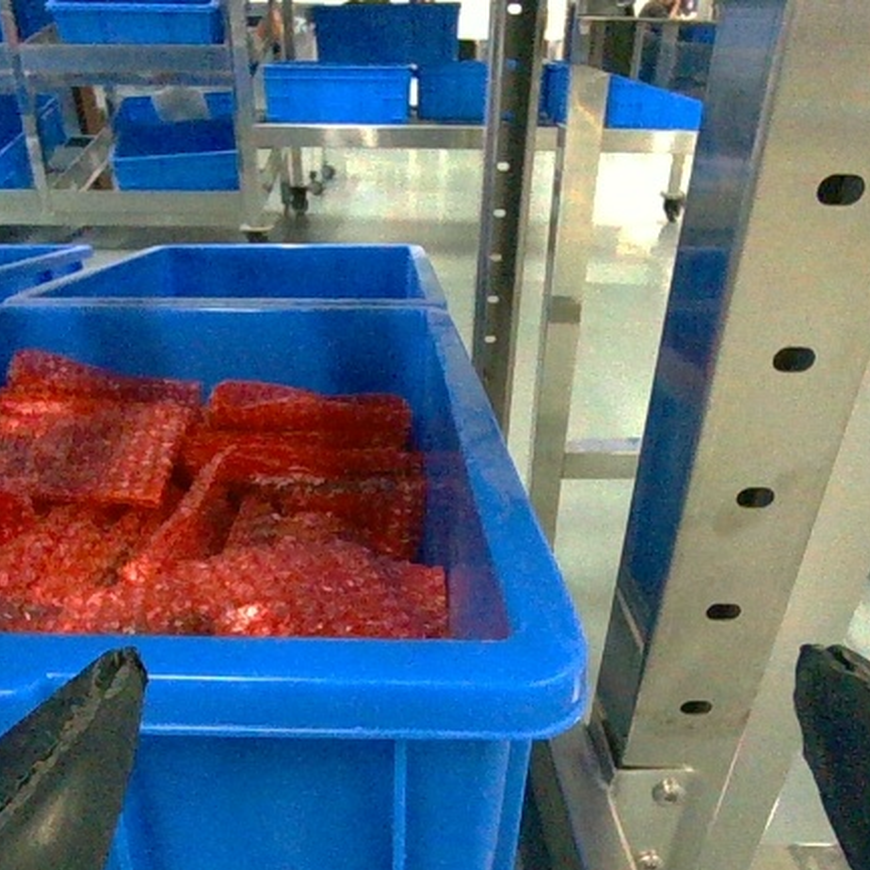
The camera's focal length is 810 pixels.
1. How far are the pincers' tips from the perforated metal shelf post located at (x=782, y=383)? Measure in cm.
19 centimetres
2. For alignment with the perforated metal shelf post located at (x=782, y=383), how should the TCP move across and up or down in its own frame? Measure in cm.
right 11 centimetres, down 2 centimetres
